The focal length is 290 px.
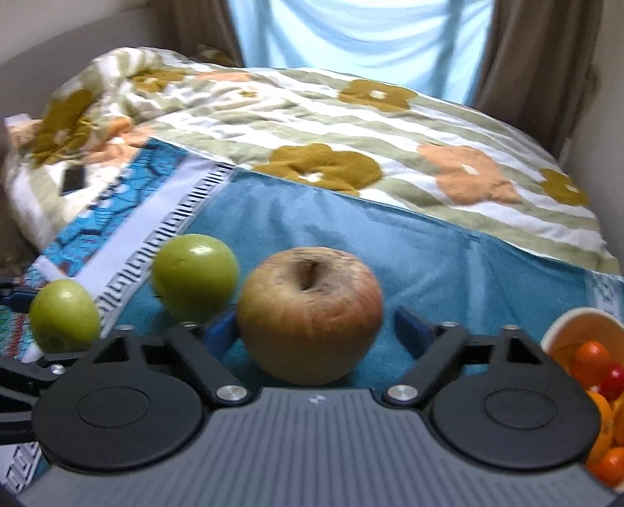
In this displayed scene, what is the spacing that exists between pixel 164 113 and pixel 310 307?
97.8cm

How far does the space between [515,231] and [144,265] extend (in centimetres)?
67.6

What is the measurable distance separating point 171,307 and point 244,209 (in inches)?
4.71

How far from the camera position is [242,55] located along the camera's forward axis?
1.354 meters

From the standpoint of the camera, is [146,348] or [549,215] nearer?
[146,348]

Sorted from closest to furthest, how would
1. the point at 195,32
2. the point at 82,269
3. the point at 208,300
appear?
1. the point at 208,300
2. the point at 82,269
3. the point at 195,32

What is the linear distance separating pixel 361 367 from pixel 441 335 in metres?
0.084

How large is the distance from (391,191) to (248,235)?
42.0cm

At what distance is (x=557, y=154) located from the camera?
0.969 m

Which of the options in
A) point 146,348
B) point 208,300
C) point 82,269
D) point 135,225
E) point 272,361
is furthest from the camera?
point 135,225

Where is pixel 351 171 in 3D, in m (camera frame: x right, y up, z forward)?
(0.078, 0.147, 0.620)

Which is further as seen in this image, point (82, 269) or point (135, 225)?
point (135, 225)

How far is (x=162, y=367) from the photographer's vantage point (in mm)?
79

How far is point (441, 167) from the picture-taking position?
0.661m

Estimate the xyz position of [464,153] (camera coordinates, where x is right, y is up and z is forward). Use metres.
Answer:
(0.425, 0.245, 0.726)

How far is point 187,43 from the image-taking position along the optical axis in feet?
4.192

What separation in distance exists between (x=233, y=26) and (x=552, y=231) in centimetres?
164.9

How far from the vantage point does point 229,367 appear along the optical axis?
153 mm

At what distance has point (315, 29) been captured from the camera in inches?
46.56

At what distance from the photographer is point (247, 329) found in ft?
0.367

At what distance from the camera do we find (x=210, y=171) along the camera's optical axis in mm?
282

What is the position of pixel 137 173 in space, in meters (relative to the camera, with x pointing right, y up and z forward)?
(-0.196, 0.072, 0.273)

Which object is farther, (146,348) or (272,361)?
(272,361)
